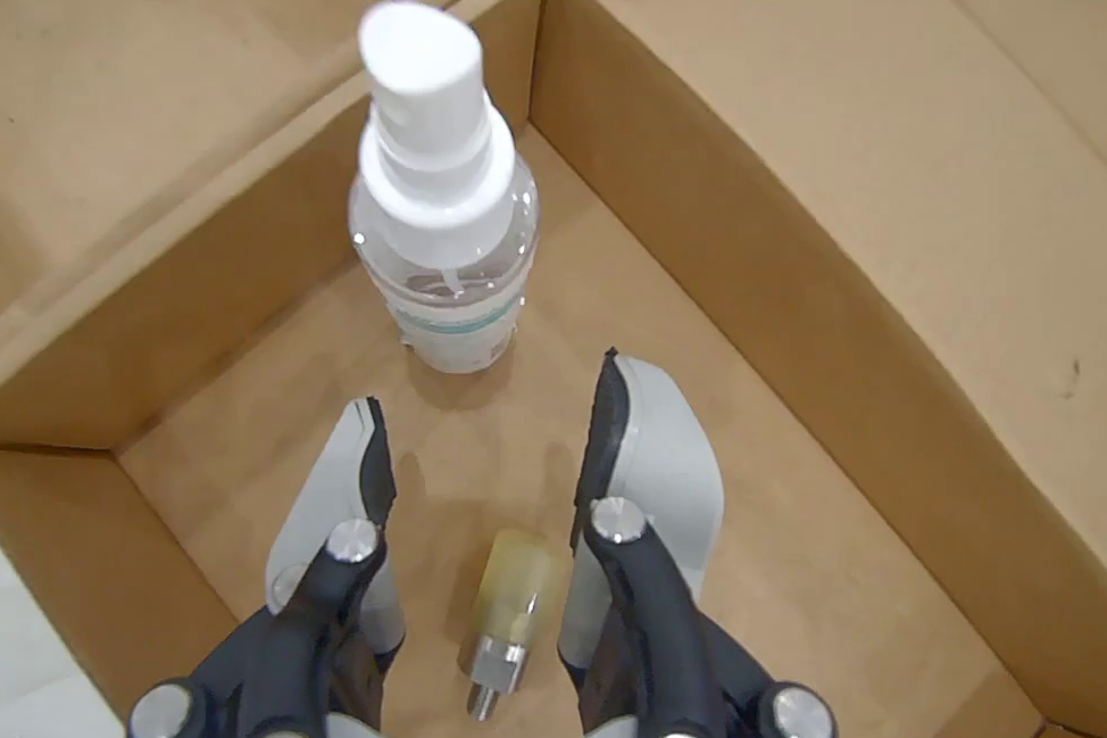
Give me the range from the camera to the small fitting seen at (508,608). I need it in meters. ~0.174 meters.
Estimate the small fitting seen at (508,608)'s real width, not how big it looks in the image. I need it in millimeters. ~21 millimeters.
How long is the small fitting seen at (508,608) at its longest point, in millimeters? ~63 millimeters.
